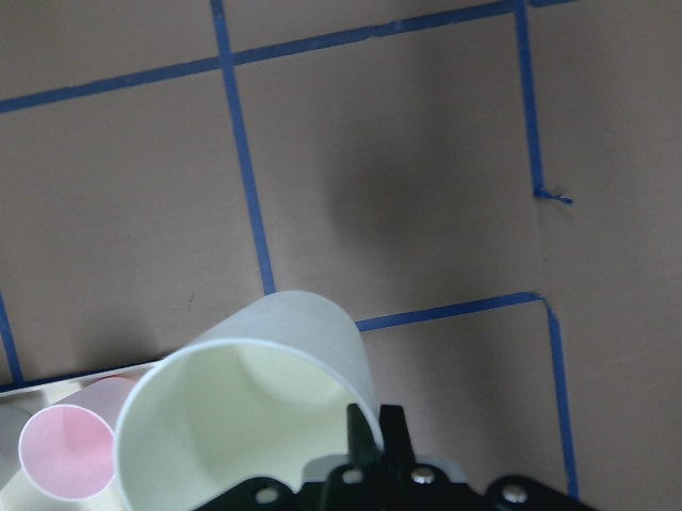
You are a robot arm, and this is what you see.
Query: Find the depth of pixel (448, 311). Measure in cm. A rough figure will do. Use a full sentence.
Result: In this image, the depth of pixel (448, 311) is roughly 43 cm.
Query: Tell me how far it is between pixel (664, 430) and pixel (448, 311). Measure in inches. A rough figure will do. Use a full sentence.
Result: The distance of pixel (664, 430) from pixel (448, 311) is about 9 in.
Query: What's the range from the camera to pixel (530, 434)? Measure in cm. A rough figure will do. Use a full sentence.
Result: From the viewpoint of this photo, pixel (530, 434) is 45 cm away.
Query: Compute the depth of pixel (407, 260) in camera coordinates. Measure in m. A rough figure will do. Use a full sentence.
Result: Relative to the camera, pixel (407, 260) sits at a depth of 0.43 m.
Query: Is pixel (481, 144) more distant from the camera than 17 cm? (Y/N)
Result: Y
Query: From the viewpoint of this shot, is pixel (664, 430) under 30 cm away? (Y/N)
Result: N
